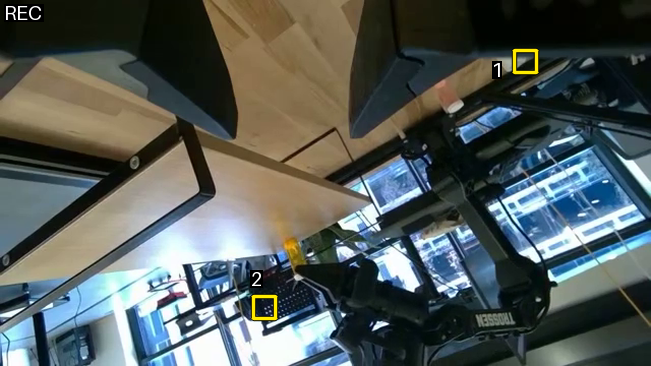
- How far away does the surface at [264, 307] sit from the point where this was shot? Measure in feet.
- Approximately 8.0 ft.
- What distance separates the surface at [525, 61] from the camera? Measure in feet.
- Estimated at 2.2 ft.
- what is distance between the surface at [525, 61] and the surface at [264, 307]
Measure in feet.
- Around 7.5 ft.
